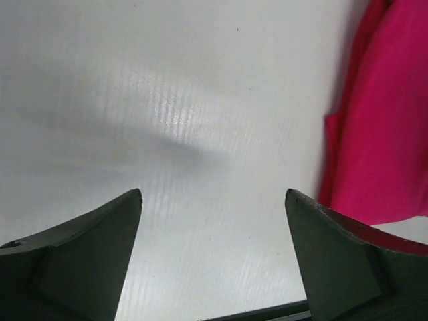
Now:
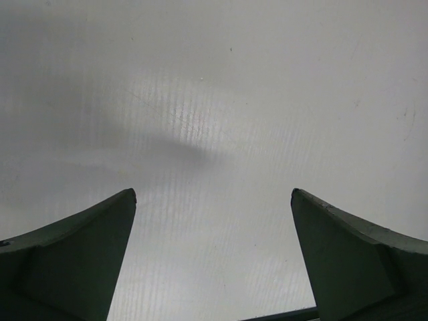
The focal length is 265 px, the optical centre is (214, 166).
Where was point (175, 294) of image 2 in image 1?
[166, 288]
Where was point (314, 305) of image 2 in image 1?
[301, 299]
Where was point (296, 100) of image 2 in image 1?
[298, 89]
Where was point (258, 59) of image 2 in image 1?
[264, 42]
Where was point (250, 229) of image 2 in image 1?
[245, 220]
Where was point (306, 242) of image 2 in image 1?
on the gripper
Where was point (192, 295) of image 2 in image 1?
[183, 290]
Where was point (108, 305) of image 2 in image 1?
on the gripper
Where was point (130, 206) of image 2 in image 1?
on the gripper
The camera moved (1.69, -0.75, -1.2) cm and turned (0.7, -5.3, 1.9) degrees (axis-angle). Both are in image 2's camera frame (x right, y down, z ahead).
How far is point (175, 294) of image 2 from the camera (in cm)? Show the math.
Same point in image 1: (166, 288)
Lens distortion: small
Without the rotation = (166, 288) rotated by (-0.7, 5.3, -1.9) degrees = (195, 292)
Parallax in x = 195 - 175 = 20 px
Pixels from centre = 195 - 214 = -19 px
Depth = (focal length * move right - pixels from centre * move ahead) / parallax = (265 * 1.69 - (-19) * (-1.2)) / 20 = (447.85 - 22.8) / 20 = 425.05 / 20 = 21.3 cm
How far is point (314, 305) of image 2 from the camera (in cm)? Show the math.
Same point in image 1: (301, 299)
Lens distortion: small
Without the rotation = (301, 299) rotated by (-0.7, 5.3, -1.9) degrees = (334, 305)
Parallax in x = 334 - 314 = 20 px
Pixels from centre = 334 - 214 = 120 px
Depth = (focal length * move right - pixels from centre * move ahead) / parallax = (265 * 1.69 - 120 * (-1.2)) / 20 = (447.85 - (-144)) / 20 = 591.85 / 20 = 29.6 cm
